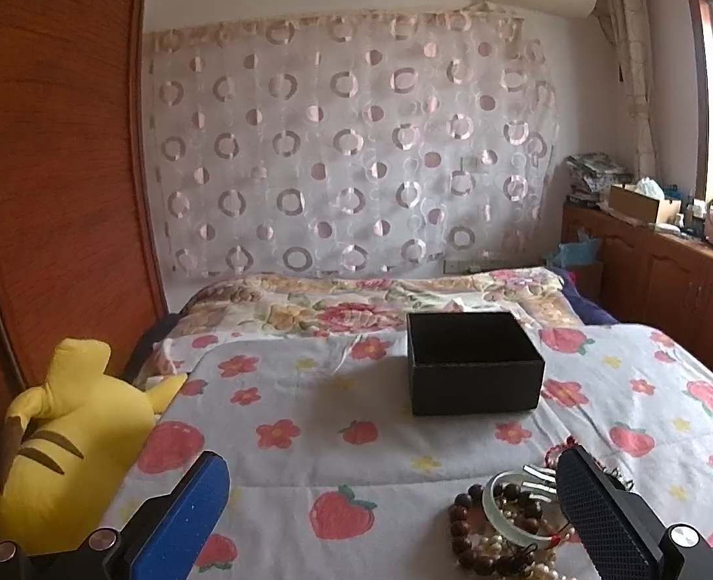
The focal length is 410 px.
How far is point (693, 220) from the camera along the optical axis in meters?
1.45

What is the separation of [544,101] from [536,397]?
224.1cm

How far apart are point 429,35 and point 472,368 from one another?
2154 mm

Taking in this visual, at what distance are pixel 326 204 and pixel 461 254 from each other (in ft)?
2.68

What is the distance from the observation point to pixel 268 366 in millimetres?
492

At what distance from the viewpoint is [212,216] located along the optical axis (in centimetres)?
217.0

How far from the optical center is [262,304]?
52.65 inches

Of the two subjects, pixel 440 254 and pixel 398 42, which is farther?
pixel 440 254

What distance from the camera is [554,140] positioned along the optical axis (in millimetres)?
2076

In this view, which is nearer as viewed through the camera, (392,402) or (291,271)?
(392,402)

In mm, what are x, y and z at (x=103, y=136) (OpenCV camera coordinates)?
(-731, -461, 943)

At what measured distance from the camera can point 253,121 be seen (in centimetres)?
201.6

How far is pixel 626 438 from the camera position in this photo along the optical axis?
30.6 centimetres

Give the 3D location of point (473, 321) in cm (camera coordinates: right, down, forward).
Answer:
(13.9, 3.6, 46.7)

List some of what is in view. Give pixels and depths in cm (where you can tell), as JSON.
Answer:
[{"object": "wooden wardrobe", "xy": [31, 153]}, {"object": "folded floral quilt", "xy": [381, 299], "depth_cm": 142.6}, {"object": "yellow plush toy", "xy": [64, 451], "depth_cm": 45.8}]

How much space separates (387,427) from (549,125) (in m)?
2.29

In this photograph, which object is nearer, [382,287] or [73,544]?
[73,544]

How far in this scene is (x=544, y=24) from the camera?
6.080 ft
